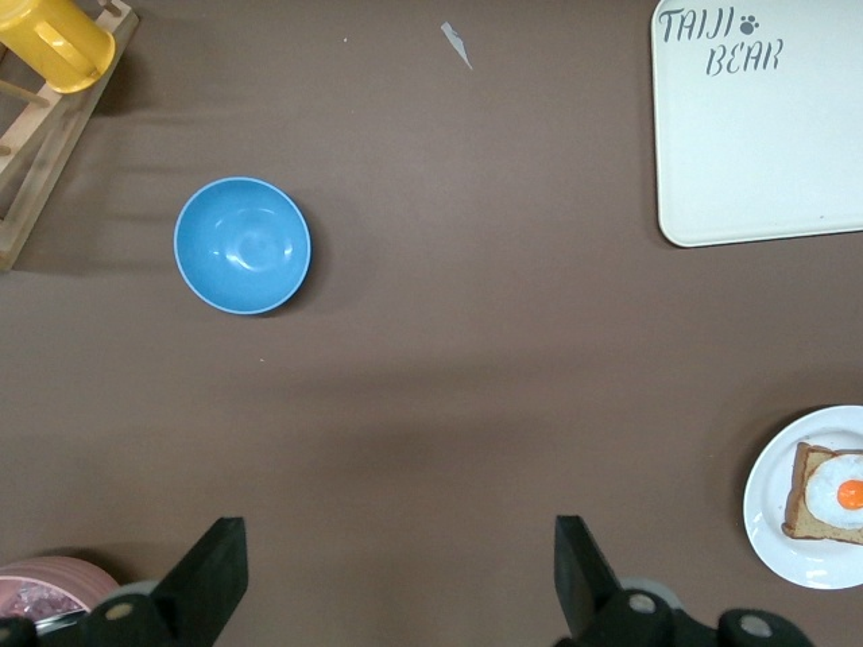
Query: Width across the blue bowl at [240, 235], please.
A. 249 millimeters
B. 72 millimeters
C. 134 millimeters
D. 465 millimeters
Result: C. 134 millimeters
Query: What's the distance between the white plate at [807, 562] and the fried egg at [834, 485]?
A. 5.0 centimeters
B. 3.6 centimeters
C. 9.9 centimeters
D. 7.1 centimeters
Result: C. 9.9 centimeters
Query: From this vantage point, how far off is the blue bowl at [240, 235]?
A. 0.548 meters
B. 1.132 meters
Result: A. 0.548 meters
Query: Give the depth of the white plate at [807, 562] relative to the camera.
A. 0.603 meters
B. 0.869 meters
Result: A. 0.603 meters
